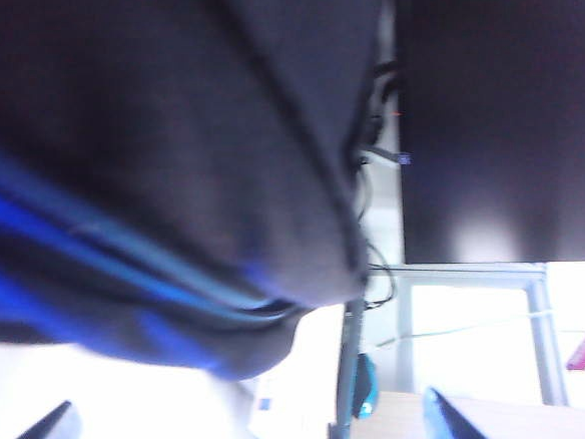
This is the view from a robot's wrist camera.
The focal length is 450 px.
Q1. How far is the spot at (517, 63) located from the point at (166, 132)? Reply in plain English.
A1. The distance is about 20.2 inches.

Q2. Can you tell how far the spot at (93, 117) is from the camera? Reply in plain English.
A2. 2.9 inches, roughly.

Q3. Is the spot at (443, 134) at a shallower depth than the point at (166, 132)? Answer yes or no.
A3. No

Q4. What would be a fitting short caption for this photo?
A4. Dark fabric in a bright workspace

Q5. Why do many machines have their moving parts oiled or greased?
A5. Oil or grease cuts friction, so the parts wear more slowly and run cooler.

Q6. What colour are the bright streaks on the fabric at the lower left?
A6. The bright streaks are blue.

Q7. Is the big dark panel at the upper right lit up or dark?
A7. Dark

